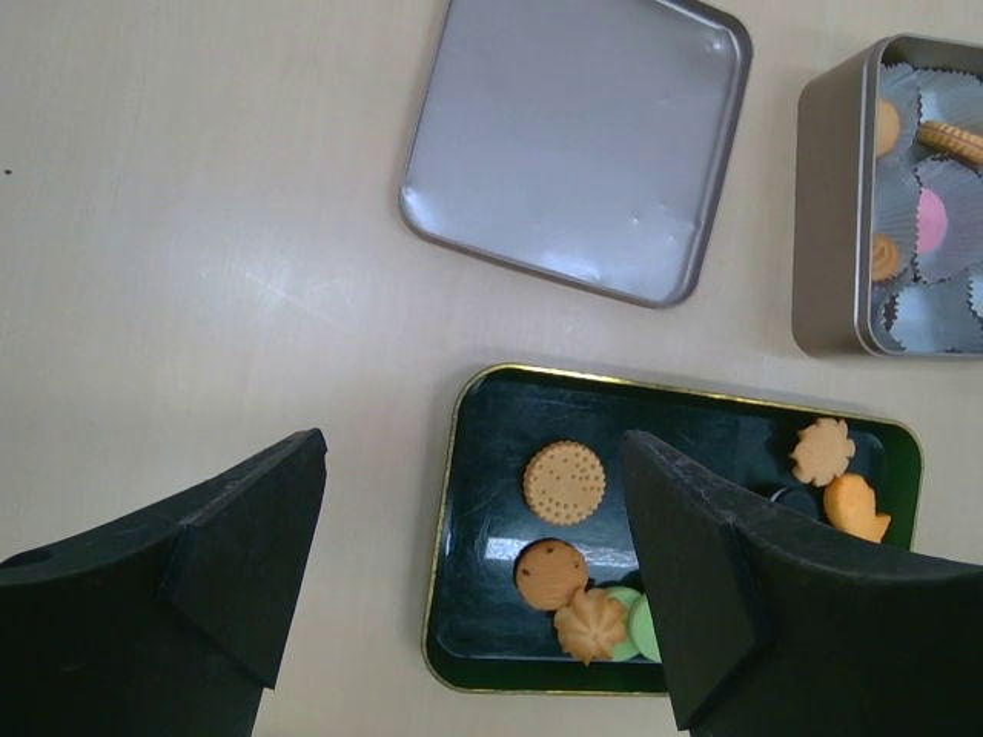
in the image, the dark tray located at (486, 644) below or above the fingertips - below
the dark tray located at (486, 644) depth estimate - 0.35 meters
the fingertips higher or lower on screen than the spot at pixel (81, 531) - higher
